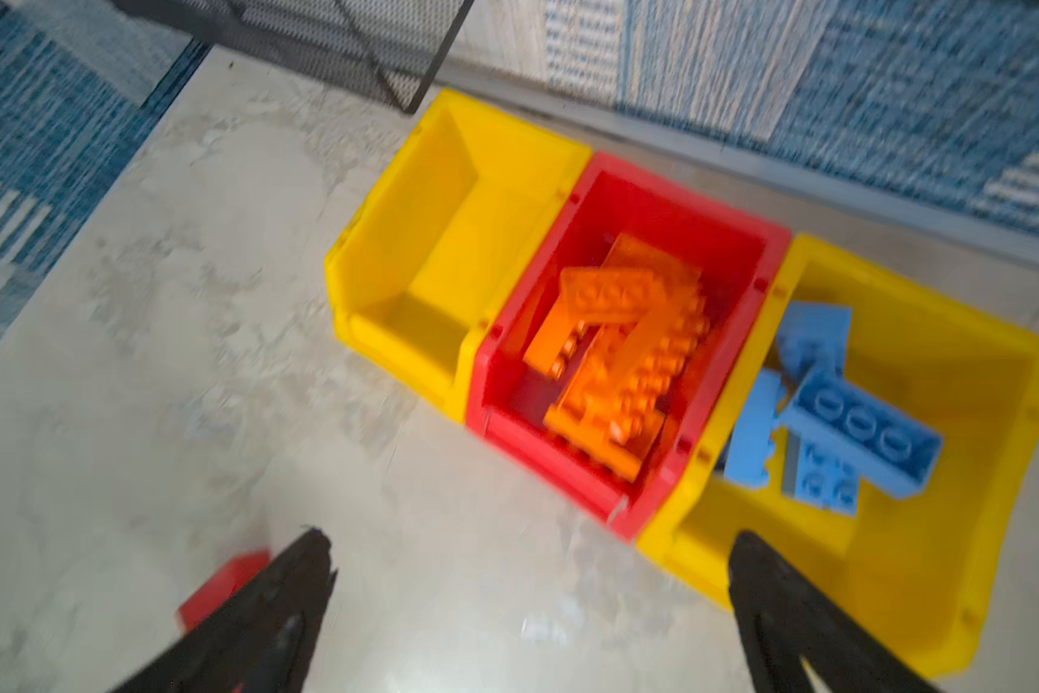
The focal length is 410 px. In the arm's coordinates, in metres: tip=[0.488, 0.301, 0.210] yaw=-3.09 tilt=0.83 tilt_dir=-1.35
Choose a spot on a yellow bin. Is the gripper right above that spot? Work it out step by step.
Yellow bin: at (429, 257)
Where the gripper would land: (574, 513)
Offset right in the picture ≈ -0.111 m
Offset up in the picture ≈ 0.183 m
Picture right, in the arm's axes = (cos(yaw), sin(yaw)) = (cos(-3.09), sin(-3.09)) = (-0.999, -0.052)
Picture up, in the arm's axes = (-sin(yaw), cos(yaw)) = (0.052, -0.999)
Move = offset right × picture right + offset up × picture up = -0.111 × (-0.999, -0.052) + 0.183 × (0.052, -0.999) = (0.120, -0.177) m
Target = tip + move = (0.488, 0.301) + (0.120, -0.177) = (0.608, 0.124) m
Distance to move = √(0.120² + (-0.177)²) = 0.214 m
Lined up (within 0.02 m)? 0.214 ≥ 0.02, so no
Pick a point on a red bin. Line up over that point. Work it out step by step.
Red bin: at (622, 199)
Where the gripper would land: (574, 513)
Offset right in the picture ≈ 0.042 m
Offset up in the picture ≈ 0.176 m
Picture right, in the arm's axes = (cos(yaw), sin(yaw)) = (cos(-3.09), sin(-3.09)) = (-0.999, -0.052)
Picture up, in the arm's axes = (-sin(yaw), cos(yaw)) = (0.052, -0.999)
Move = offset right × picture right + offset up × picture up = 0.042 × (-0.999, -0.052) + 0.176 × (0.052, -0.999) = (-0.033, -0.178) m
Target = tip + move = (0.488, 0.301) + (-0.033, -0.178) = (0.455, 0.123) m
Distance to move = √((-0.033)² + (-0.178)²) = 0.181 m
Lined up before moving (within 0.02 m)? 0.181 ≥ 0.02, so no
